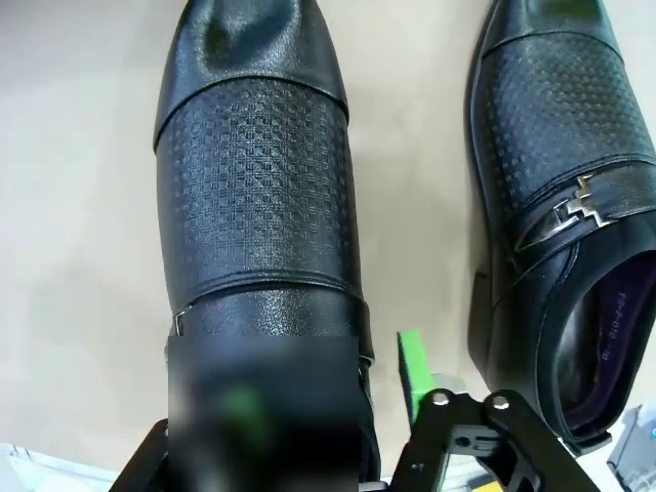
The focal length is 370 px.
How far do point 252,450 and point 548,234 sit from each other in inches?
5.18

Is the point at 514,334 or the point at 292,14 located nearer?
the point at 292,14

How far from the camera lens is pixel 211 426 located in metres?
0.086

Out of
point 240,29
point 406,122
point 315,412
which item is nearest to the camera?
point 315,412

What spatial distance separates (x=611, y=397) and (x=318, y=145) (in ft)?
0.609

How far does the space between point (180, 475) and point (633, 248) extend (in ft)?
0.545

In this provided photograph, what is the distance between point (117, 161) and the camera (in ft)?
0.538

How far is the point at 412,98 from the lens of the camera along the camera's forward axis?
6.79 inches

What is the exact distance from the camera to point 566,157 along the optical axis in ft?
0.432

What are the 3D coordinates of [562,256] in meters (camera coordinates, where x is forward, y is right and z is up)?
(0.129, 0.093, -0.002)

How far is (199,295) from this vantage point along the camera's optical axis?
0.365ft

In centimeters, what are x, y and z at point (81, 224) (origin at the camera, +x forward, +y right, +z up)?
(17.0, -13.4, 1.5)

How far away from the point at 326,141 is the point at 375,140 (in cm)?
5.7

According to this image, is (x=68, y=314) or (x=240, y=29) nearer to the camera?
(x=240, y=29)

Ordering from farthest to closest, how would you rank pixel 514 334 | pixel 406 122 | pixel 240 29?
pixel 406 122, pixel 514 334, pixel 240 29

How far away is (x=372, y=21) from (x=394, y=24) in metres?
0.011

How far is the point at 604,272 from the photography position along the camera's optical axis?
11.5cm

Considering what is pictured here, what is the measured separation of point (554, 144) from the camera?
0.447 feet

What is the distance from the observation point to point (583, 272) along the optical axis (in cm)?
12.2

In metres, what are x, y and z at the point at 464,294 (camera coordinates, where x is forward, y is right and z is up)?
(0.208, 0.079, -0.025)

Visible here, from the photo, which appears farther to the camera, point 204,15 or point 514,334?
point 514,334

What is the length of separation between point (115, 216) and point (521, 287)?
199 mm

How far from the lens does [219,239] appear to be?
113mm
